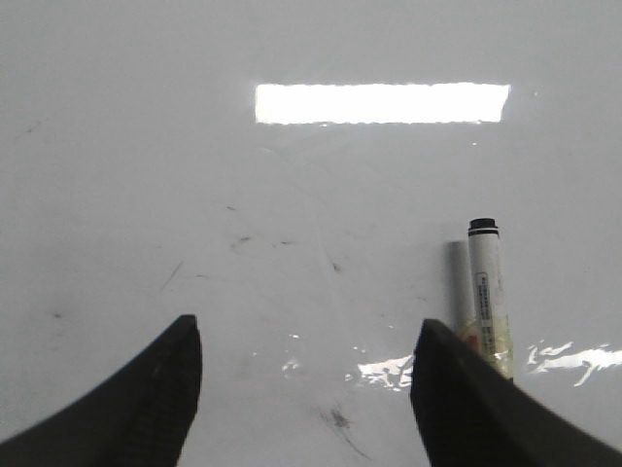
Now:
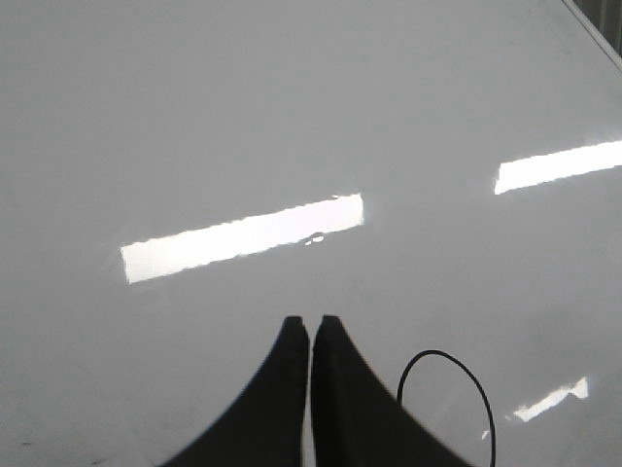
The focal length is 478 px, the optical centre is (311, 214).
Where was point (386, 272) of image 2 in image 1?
[604, 152]
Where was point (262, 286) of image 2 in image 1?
[469, 130]
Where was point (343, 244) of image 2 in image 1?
[565, 109]
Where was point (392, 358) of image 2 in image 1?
[586, 241]
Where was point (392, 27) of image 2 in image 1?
out of view
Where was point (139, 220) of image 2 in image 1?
[360, 27]
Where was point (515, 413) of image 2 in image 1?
out of view
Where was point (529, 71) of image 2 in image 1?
out of view
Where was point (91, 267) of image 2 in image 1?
[310, 64]
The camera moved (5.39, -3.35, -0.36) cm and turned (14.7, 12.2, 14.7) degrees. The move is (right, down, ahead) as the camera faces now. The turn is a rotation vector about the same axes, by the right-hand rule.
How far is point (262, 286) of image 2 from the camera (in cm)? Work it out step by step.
In image 1: (469, 130)
Lens distortion: small
Without the rotation = (469, 130) rotated by (-14.7, -12.2, -14.7) degrees = (351, 231)
Disparity in x = 351 - 262 = 89 px
Pixels from centre = 351 - 311 = 40 px
Depth = (focal length · move right - pixels from centre · move ahead) / disparity = (478 · 5.39 - 40 · (-0.36)) / 89 = (2576.42 - (-14.4)) / 89 = 2590.82 / 89 = 29.1 cm
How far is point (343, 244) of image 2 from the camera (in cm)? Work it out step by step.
In image 1: (565, 109)
Lens distortion: small
Without the rotation = (565, 109) rotated by (-14.7, -12.2, -14.7) degrees = (425, 194)
Disparity in x = 425 - 343 = 82 px
Pixels from centre = 425 - 311 = 114 px
Depth = (focal length · move right - pixels from centre · move ahead) / disparity = (478 · 5.39 - 114 · (-0.36)) / 82 = (2576.42 - (-41.04)) / 82 = 2617.46 / 82 = 31.9 cm
